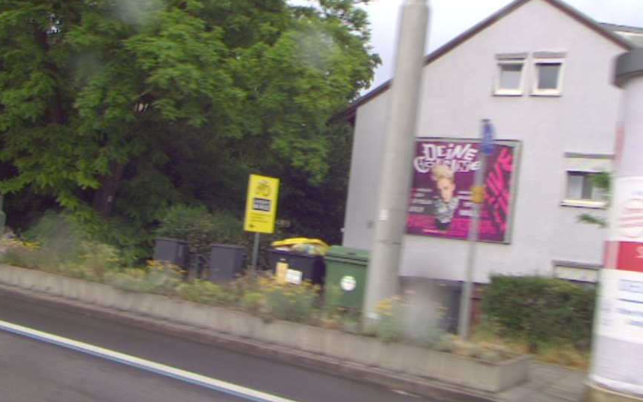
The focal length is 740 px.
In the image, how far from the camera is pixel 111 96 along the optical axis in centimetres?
1655

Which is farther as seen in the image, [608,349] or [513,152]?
[513,152]

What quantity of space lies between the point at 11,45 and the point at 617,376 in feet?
51.4

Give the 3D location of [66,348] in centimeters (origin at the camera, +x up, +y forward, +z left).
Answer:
(-165, 838, 297)

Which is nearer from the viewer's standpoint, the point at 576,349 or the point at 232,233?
the point at 576,349

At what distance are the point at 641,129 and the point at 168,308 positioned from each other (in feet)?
23.2

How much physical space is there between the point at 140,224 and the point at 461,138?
9.76 meters

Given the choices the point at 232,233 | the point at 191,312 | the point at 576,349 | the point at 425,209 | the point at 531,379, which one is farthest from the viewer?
the point at 425,209

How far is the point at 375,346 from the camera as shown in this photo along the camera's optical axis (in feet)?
31.7

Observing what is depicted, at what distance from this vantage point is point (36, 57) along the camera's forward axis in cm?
1704

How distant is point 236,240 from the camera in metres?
19.4

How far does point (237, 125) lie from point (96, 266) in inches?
253

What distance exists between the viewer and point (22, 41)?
57.0 ft

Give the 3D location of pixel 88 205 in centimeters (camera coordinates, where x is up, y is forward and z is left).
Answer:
(-15, 2337, 748)

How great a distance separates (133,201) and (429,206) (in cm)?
929

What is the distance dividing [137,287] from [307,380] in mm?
4344

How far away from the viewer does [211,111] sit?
63.6 ft

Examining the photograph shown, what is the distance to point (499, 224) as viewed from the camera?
20.0 meters

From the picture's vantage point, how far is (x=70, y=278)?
41.5 ft

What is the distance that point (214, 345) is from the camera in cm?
1028

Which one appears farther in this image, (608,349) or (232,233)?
(232,233)

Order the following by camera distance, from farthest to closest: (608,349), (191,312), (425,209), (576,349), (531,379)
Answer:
(425,209), (576,349), (191,312), (531,379), (608,349)

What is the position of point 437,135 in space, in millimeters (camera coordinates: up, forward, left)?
(1731, 21042, -3244)
